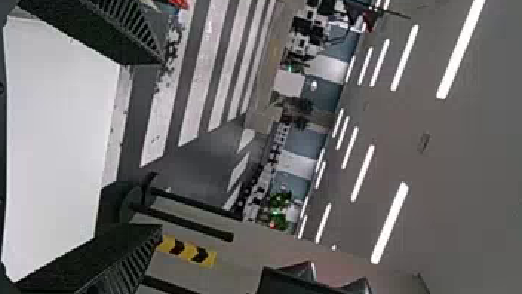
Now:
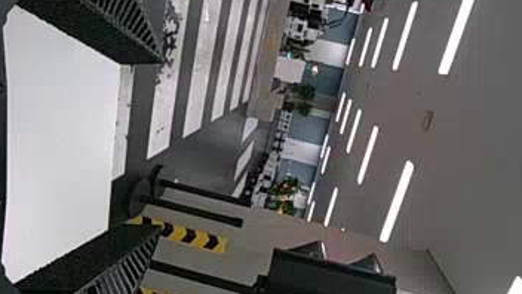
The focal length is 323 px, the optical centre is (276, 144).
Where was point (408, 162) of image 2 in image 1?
[403, 184]
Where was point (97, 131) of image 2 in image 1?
[88, 147]
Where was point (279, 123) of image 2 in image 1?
[276, 136]
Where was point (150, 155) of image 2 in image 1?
[144, 162]
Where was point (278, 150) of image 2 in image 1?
[273, 162]
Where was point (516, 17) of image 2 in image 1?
[515, 47]
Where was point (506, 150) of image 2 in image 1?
[501, 179]
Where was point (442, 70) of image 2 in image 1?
[440, 94]
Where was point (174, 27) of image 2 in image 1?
[176, 36]
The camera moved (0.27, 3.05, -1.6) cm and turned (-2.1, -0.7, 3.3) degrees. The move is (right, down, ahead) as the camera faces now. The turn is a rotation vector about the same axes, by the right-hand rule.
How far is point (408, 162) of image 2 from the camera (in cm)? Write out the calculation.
In image 1: (403, 184)
Lens distortion: small
With the camera's turn undone = (403, 184) rotated by (2.1, 0.7, -3.3) degrees = (409, 165)
Shift in y = 165 - 162 = 3 px, too small to triangulate
Depth by eye ≈ 426.8 cm
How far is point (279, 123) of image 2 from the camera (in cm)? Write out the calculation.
In image 1: (276, 136)
Lens distortion: small
With the camera's turn undone = (276, 136) rotated by (2.1, 0.7, -3.3) degrees = (279, 124)
Shift in y = 124 - 123 = 1 px, too small to triangulate
Depth by eye ≈ 1562.6 cm
